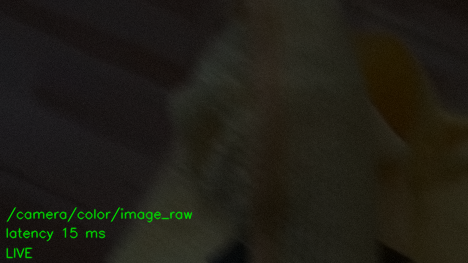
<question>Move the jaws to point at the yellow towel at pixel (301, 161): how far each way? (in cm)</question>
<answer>left: 0.4cm, up: 3.1cm</answer>
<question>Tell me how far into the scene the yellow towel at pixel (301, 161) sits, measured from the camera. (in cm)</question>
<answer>8.5cm</answer>
